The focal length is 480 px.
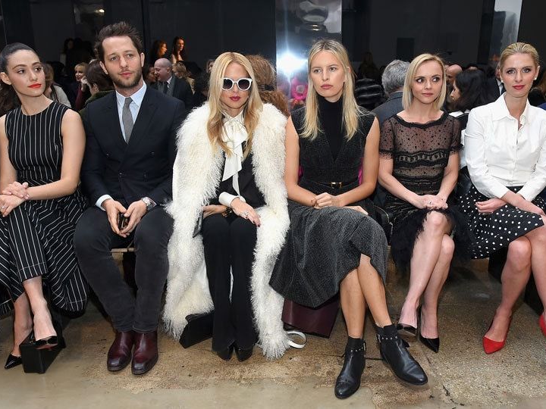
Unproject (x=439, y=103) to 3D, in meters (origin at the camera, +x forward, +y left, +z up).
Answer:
(2.91, -1.00, 0.61)

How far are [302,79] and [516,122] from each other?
4921 mm

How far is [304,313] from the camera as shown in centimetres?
283

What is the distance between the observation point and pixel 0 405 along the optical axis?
2.34 m

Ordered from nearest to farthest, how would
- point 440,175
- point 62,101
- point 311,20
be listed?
point 440,175
point 62,101
point 311,20

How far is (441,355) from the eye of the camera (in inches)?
104

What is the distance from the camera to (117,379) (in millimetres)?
2519

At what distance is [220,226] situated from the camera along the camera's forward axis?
102 inches

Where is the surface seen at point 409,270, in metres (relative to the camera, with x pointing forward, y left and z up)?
(2.76, -0.78, -0.38)

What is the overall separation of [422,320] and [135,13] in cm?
800

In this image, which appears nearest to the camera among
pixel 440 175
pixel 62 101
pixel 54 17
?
pixel 440 175

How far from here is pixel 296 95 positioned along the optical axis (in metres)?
7.15

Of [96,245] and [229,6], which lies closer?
[96,245]

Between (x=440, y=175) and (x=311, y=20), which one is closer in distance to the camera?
(x=440, y=175)

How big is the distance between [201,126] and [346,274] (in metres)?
1.16

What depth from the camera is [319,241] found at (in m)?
2.53

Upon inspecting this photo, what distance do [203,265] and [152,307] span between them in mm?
369

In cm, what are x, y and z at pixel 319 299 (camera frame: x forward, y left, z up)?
(253, -24, -50)

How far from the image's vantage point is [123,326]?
270cm

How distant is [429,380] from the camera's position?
2418 millimetres

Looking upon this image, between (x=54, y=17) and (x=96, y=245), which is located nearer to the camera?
(x=96, y=245)

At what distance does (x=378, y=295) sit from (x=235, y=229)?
811 mm

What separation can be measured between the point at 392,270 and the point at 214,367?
179 cm
